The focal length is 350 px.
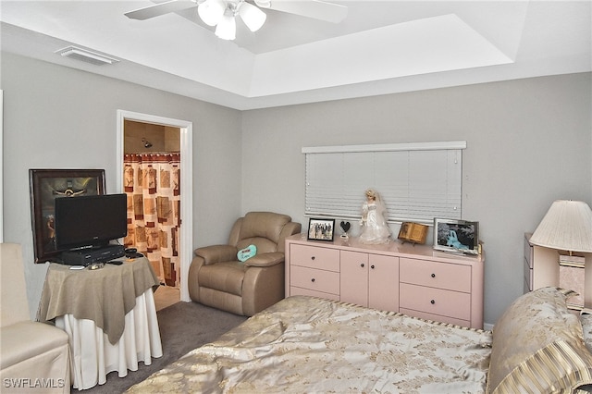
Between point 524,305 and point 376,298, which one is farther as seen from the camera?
point 376,298

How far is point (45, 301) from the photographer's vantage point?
242cm

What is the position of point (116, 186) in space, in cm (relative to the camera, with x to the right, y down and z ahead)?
(-172, -10, 331)

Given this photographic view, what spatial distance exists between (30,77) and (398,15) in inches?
115

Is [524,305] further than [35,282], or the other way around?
[35,282]

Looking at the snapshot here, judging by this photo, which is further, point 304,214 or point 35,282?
point 304,214

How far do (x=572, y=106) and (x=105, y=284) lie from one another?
4081 mm

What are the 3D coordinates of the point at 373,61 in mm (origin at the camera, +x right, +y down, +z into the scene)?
(716, -1255, 3207)

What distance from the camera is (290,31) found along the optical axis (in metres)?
3.18

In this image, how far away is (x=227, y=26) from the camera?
1.98m

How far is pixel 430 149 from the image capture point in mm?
3594

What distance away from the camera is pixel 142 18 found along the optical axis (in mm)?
1960

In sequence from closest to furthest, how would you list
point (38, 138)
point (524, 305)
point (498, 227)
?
point (524, 305) < point (38, 138) < point (498, 227)

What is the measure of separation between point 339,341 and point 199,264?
8.44 feet

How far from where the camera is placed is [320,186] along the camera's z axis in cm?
431

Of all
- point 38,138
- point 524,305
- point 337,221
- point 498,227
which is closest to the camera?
point 524,305

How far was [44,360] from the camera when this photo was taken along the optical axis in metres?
2.09

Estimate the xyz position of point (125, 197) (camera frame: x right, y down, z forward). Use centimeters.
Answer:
(-151, 0, 305)

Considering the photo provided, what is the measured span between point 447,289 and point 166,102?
3380mm

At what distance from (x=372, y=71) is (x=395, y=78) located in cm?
23

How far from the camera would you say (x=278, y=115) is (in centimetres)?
460

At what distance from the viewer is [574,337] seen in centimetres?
129

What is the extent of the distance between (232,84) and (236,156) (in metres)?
1.27
